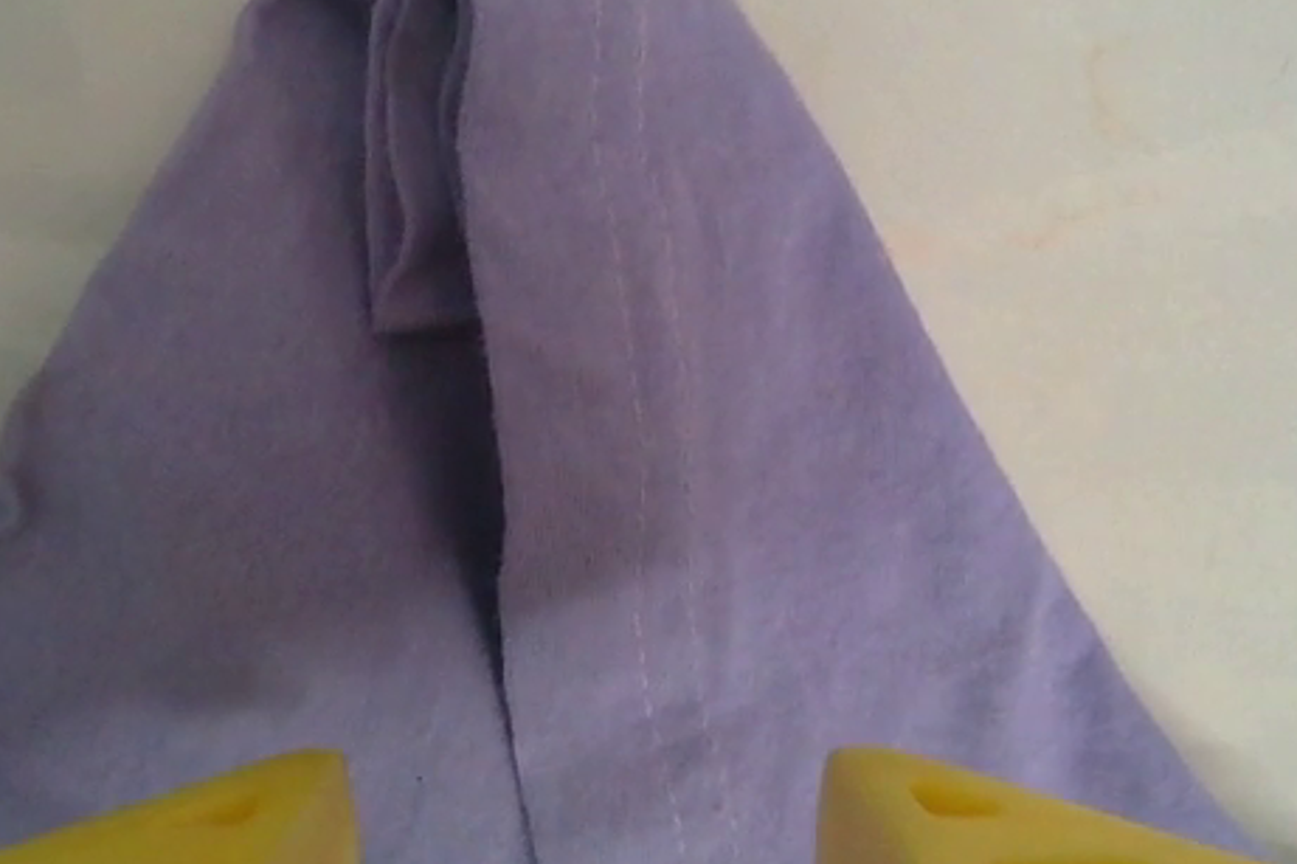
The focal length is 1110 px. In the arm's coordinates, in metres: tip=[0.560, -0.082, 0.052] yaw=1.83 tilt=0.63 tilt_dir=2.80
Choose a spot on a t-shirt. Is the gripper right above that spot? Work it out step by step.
T-shirt: pixel (623, 507)
Going straight down, the gripper lands at: (496, 736)
Gap right in the image ≈ 0.014 m
Gap up in the image ≈ 0.024 m
Image right, in the arm's axes = (cos(yaw), sin(yaw)) = (cos(1.83), sin(1.83)) = (-0.256, 0.967)
Image up, in the arm's axes = (-sin(yaw), cos(yaw)) = (-0.967, -0.256)
Move = gap right × image right + gap up × image up = 0.014 × (-0.256, 0.967) + 0.024 × (-0.967, -0.256) = (-0.027, 0.007) m
Target = tip + move = (0.560, -0.082) + (-0.027, 0.007) = (0.533, -0.075) m
Distance to move = √((-0.027)² + 0.007²) = 0.028 m
Lined up (within 0.02 m)? 0.028 ≥ 0.02, so no
